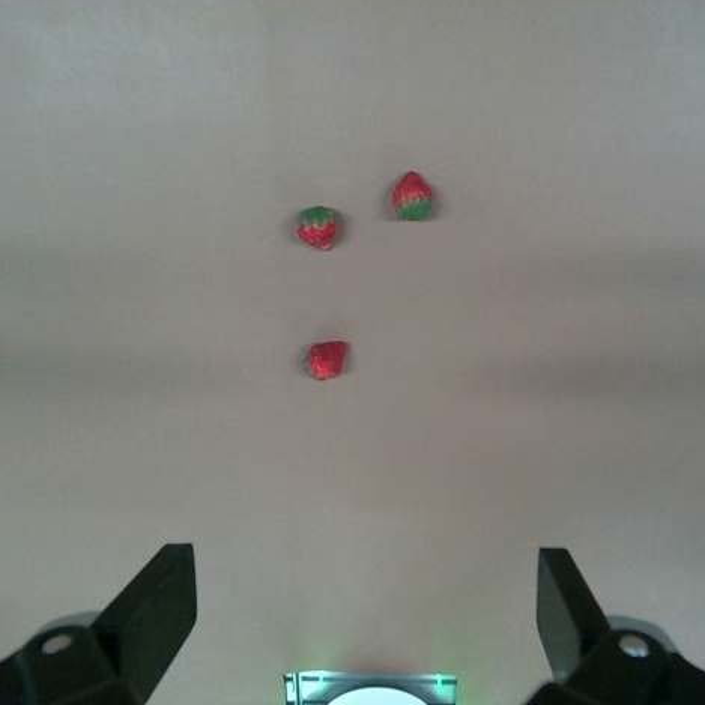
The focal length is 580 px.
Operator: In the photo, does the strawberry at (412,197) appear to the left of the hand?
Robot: no
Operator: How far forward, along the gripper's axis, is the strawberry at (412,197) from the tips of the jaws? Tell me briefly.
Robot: I'd say 30.4cm.
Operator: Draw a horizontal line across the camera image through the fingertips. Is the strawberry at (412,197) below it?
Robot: No.
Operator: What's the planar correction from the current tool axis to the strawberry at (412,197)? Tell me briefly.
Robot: Go 1.5cm to the right and 14.1cm up.
